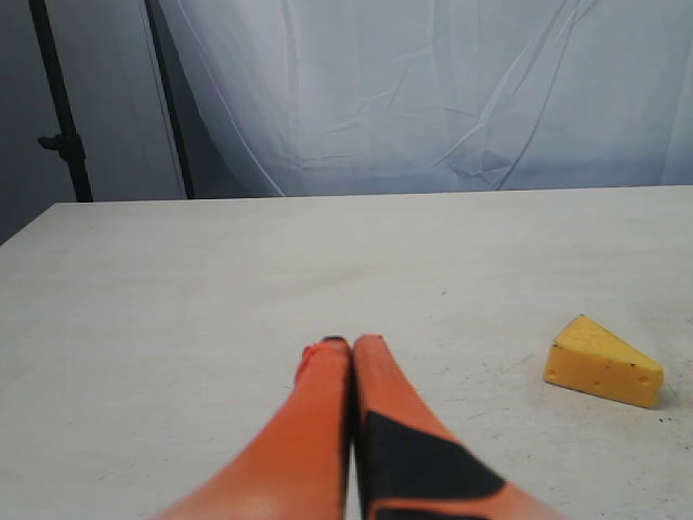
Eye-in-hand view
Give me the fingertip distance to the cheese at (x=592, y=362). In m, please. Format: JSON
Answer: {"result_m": 0.293}
